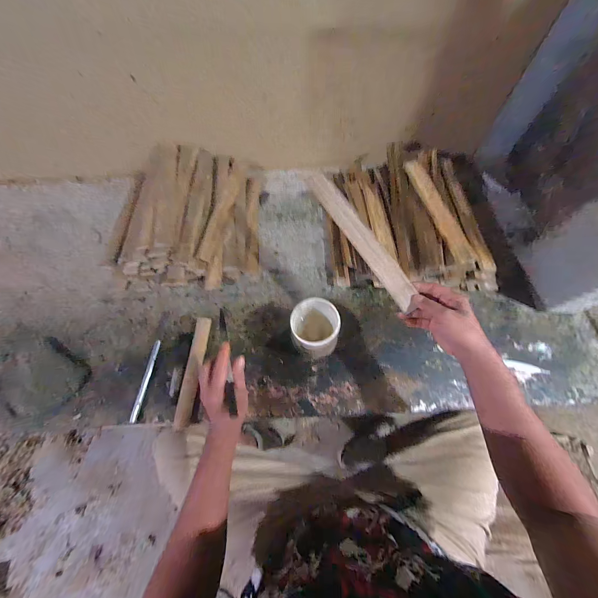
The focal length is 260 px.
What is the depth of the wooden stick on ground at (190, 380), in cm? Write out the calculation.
Opposite edges: (204, 317), (179, 429)
Actual size: about 25.2 cm
Size in pixels = sqrt((204 - 179)^2 + (429 - 317)^2) = 115 px
Distance from the camera = focal length * actual size / size in pixels = 260 * 25.2 / 115 = 57.0 cm
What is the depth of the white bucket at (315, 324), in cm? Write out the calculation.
Opposite edges: (315, 297), (315, 359)
Actual size: about 13.2 cm
Size in pixels = 359 - 297 = 62 px
Distance from the camera = focal length * actual size / size in pixels = 260 * 13.2 / 62 = 55.4 cm
